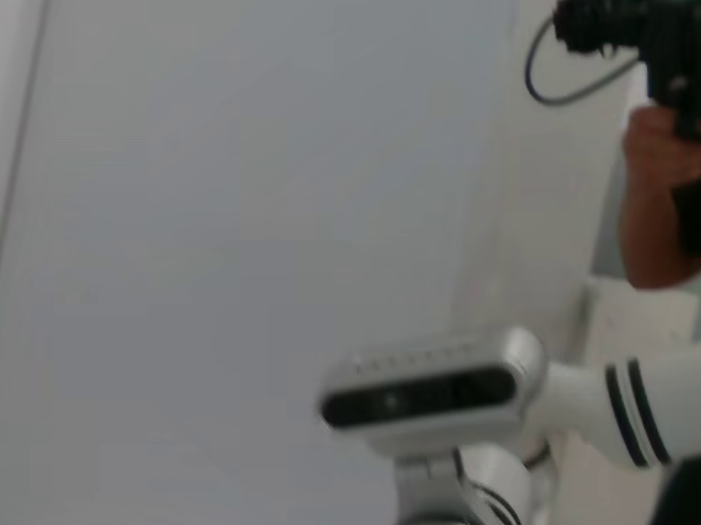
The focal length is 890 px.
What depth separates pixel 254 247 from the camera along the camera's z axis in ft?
2.430

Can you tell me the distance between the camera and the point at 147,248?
74.4 centimetres

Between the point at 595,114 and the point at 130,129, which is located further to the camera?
the point at 595,114

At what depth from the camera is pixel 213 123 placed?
742 millimetres

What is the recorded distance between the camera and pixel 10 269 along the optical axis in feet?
2.449

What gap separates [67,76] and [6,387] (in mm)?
267

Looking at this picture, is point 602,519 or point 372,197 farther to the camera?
point 602,519

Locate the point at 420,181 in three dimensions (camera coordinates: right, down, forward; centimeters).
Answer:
(5.8, -6.7, 73.6)

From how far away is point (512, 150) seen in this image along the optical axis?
5.128ft

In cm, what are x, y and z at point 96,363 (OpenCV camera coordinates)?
(-21.4, 8.6, 74.5)

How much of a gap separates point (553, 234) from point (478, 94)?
2.875 ft

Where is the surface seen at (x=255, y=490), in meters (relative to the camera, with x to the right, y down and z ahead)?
(-0.080, 0.192, 0.741)

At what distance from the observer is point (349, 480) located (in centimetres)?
73.8

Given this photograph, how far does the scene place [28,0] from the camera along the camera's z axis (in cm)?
73.8

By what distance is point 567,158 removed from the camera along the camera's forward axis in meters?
1.548

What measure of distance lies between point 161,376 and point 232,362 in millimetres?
62

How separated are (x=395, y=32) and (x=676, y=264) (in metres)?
0.359

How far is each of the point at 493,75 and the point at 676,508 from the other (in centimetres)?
45.8

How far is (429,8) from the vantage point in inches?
29.00

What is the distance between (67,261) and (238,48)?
9.01 inches

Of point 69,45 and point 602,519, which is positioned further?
point 602,519
